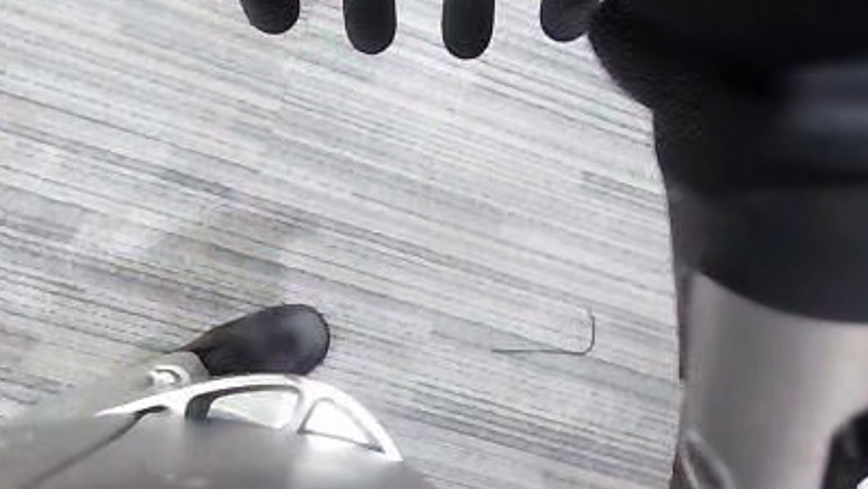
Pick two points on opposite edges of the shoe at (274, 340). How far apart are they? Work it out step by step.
Real size ~ 11.0 cm
Edges: (196, 340), (328, 340)
Size in pixels = 328 - 196 = 132 px
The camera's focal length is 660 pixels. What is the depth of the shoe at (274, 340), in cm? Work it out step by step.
Distance = focal length * real size / size in pixels = 660 * 11.0 / 132 = 55.0 cm
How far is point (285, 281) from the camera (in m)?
0.599
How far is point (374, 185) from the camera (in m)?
0.639
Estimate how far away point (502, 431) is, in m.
0.604
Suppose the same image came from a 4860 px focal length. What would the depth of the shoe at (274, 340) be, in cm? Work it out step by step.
Distance = focal length * real size / size in pixels = 4860 * 11.0 / 132 = 405.0 cm
